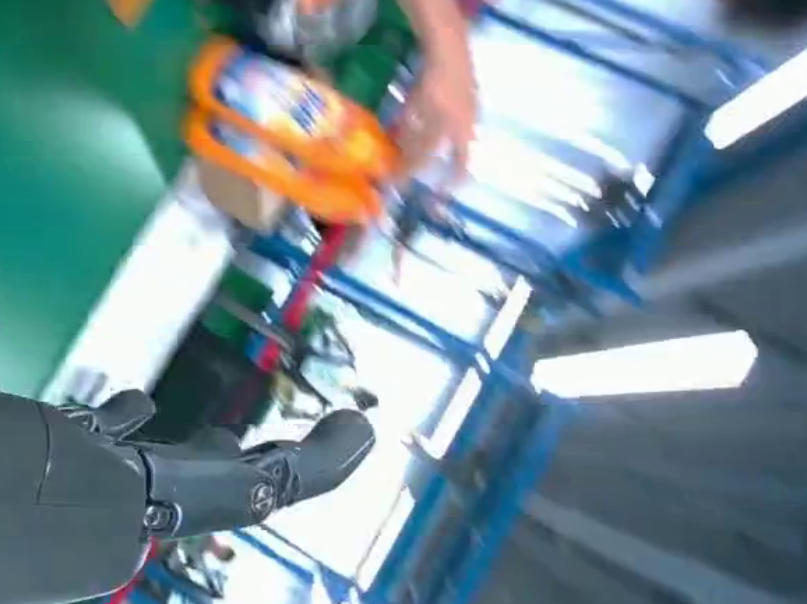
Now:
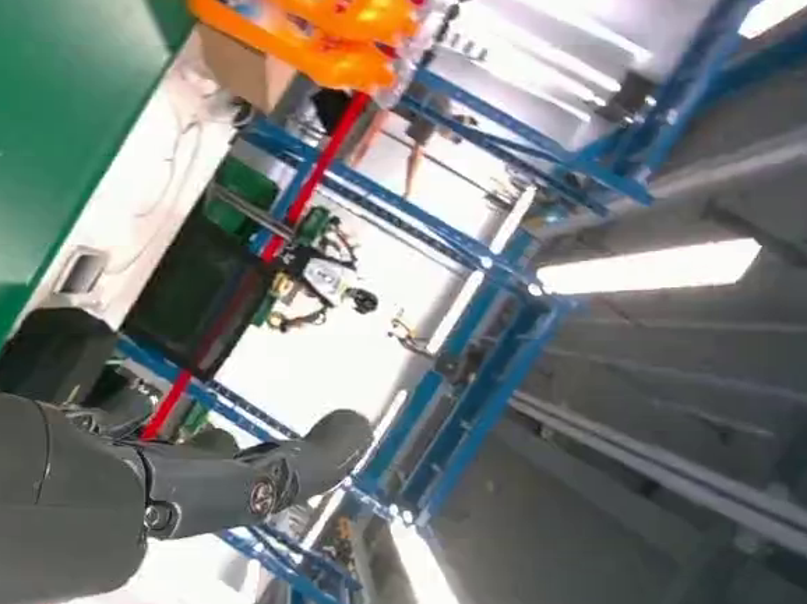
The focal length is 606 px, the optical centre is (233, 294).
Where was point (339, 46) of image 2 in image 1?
[329, 179]
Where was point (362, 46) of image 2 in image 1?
[349, 178]
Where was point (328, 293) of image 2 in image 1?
[327, 392]
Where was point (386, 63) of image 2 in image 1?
[372, 189]
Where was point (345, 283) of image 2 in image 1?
[344, 383]
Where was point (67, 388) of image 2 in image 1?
hidden
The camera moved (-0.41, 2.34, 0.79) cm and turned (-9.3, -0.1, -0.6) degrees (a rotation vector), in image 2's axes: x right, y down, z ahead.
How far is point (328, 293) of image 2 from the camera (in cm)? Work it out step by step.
Match in image 1: (327, 392)
Lens distortion: small
Corrected for the turn = (327, 392) rotated by (9.3, 0.1, 0.6) degrees = (326, 294)
Shift in x = 326 - 328 = -2 px, too small to triangulate
Depth ≈ 391.6 cm
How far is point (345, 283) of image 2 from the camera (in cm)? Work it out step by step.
Match in image 1: (344, 383)
Lens distortion: small
Corrected for the turn = (344, 383) rotated by (9.3, 0.1, 0.6) degrees = (343, 285)
Shift in x = 343 - 345 = -2 px, too small to triangulate
Depth ≈ 392.8 cm
